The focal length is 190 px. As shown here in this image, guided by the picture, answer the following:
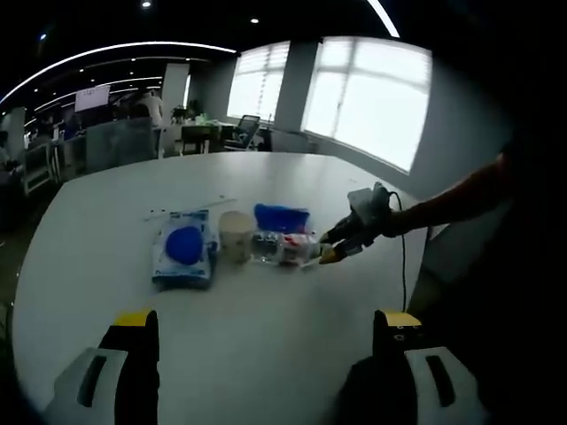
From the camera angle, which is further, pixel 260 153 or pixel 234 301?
pixel 260 153

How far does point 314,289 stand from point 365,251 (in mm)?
215

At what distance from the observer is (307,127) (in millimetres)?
2531

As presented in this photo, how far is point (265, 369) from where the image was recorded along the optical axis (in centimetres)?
20.8

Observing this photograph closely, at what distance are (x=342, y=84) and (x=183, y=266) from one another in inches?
105.87

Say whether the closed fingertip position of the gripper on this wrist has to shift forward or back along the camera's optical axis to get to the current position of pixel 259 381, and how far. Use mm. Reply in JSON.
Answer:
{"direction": "forward", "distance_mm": 67}

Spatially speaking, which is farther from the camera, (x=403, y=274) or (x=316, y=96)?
(x=316, y=96)

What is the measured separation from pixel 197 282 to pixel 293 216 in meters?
0.26

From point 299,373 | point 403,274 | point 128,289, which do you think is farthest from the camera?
point 403,274

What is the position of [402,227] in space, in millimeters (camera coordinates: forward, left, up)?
(317, -257, -4)

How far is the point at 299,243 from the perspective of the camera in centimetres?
37.2

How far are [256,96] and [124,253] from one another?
386.1 cm

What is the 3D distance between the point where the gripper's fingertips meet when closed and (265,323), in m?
0.18

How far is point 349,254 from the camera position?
1.191 ft

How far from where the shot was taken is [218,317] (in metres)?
0.27

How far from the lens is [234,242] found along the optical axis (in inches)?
13.55

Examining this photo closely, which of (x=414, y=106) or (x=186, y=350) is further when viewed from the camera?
(x=414, y=106)

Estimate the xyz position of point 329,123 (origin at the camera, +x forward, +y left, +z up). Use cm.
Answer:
(224.5, -74.0, 139.3)

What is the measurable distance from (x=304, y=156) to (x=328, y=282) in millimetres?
1072

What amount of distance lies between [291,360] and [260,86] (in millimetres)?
4052

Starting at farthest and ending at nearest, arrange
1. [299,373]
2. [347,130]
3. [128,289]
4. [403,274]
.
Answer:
[347,130] → [403,274] → [128,289] → [299,373]

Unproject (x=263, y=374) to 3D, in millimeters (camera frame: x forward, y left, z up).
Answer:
(200, 16, -208)

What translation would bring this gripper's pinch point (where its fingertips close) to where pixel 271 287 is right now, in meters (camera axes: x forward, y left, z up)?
(0.212, 0.004, -0.065)

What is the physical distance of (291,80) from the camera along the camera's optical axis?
236.4 cm

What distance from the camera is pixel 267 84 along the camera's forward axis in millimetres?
2834

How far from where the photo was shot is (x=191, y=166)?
30.79 inches

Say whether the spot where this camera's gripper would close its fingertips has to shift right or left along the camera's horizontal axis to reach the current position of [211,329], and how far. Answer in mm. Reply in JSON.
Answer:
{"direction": "left", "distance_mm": 95}
